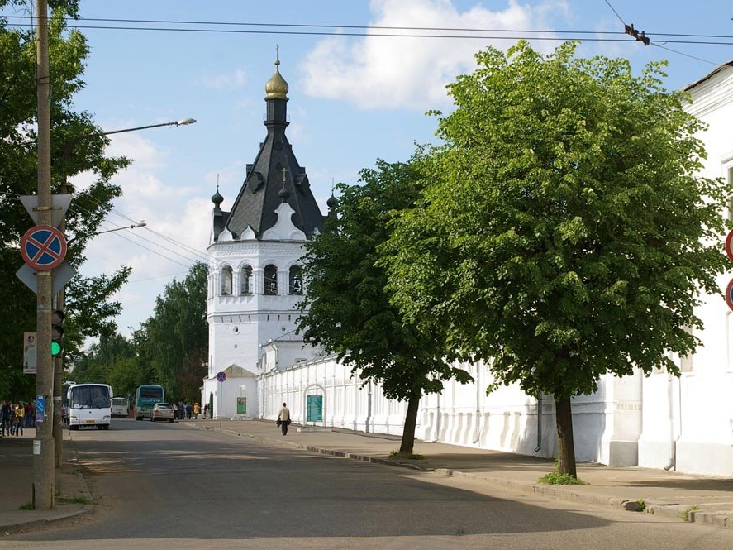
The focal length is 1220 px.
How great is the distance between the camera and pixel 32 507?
17832 mm

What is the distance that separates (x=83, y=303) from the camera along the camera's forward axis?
3348 centimetres

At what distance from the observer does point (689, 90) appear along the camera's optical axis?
26955 mm

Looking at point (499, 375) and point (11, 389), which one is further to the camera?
point (11, 389)

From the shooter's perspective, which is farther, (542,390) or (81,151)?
(81,151)

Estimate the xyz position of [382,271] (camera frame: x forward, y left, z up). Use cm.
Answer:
(3428, -44, 9)

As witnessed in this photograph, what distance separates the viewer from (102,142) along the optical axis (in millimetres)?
32952

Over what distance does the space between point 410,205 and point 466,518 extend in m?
18.2

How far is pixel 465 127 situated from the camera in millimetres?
23098

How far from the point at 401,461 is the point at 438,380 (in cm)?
266

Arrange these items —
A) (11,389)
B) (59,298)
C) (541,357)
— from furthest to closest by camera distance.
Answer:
(11,389)
(59,298)
(541,357)

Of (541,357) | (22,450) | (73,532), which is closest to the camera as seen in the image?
(73,532)

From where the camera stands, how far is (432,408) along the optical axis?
49.6 meters

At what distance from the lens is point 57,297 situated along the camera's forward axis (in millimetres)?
26172

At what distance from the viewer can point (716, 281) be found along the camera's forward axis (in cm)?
2313

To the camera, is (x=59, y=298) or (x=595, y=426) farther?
(x=595, y=426)

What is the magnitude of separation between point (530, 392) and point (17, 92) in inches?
571

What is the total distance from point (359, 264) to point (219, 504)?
51.2ft

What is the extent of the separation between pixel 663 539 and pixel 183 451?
28.0 m

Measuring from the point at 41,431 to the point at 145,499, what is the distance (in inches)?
146

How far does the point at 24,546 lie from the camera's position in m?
13.6

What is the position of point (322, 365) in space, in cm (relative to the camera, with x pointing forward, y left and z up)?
(7943, 286, -594)

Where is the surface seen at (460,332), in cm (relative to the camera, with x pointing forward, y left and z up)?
(2347, -182, -112)
